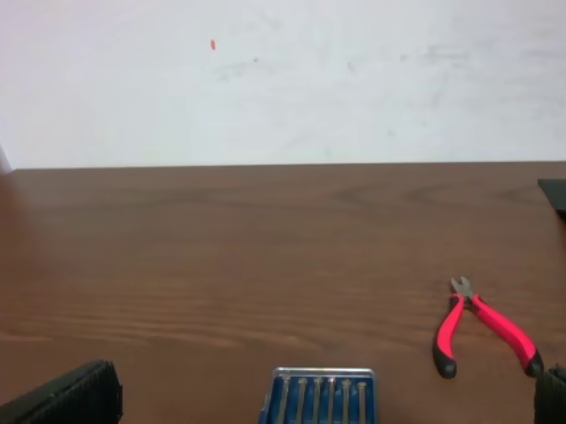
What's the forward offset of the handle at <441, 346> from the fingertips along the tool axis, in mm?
167 mm.
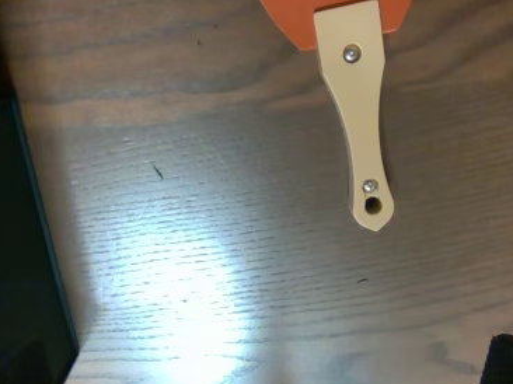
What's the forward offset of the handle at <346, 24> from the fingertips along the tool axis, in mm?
178 mm.
